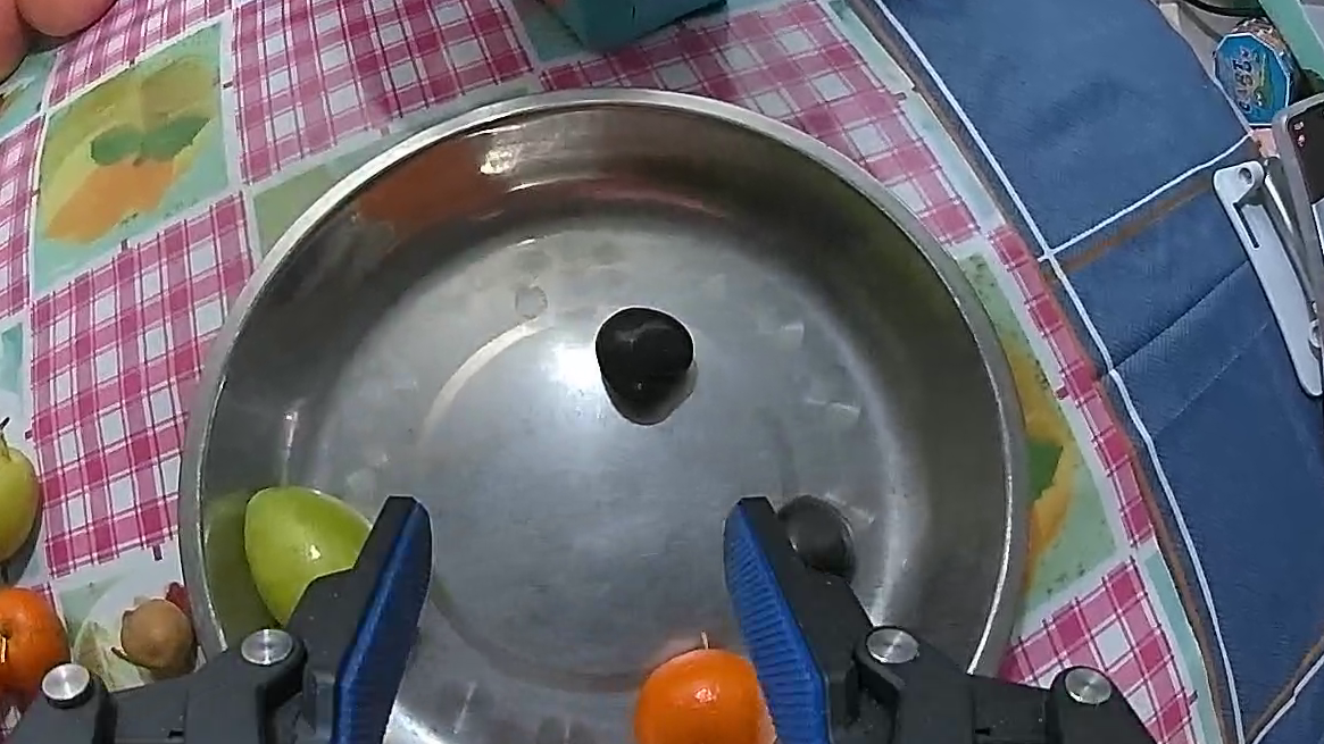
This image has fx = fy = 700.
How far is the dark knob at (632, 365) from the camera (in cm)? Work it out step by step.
True size ≈ 2.8 cm
Endpoints: (608, 390), (678, 320)
Size in pixels = √((678 − 608)² + (390 − 320)²) = 99 px
Distance = focal length × true size / size in pixels = 700 × 2.8 / 99 = 19.8 cm
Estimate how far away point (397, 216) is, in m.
0.21
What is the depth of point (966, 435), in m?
0.17
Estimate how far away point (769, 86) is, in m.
0.24
